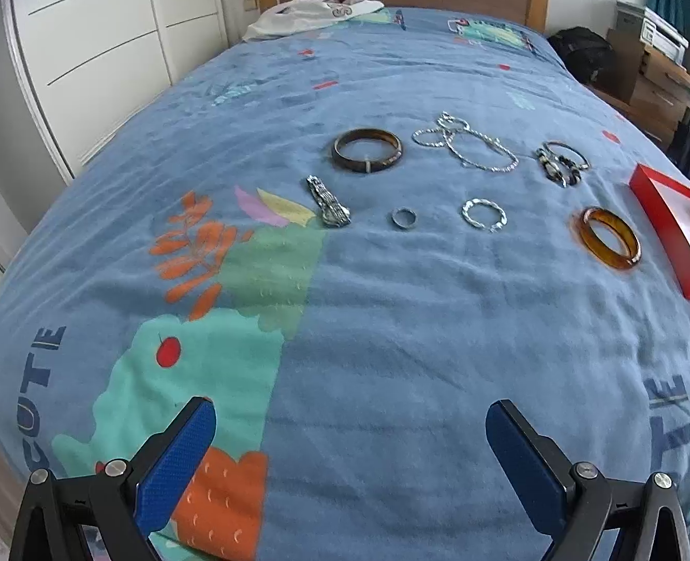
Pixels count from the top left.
Question: Of the surface at <477, 316> and the surface at <405, 178>, is the latter farther from the camera? Return a boolean.
Answer: true

Question: Checking: how far is the surface at <226, 334> from my camera right now?
Answer: 202mm

Question: Tell me the distance from the viewpoint to the surface at <515, 436>.
Answer: 79mm

Question: Depth order question: does the surface at <485, 218> come after the surface at <331, 117> going away from the camera? Return a boolean.
Answer: false

Question: Kindly provide the distance between the surface at <226, 334> and the surface at <477, 316>.
Answer: 168mm

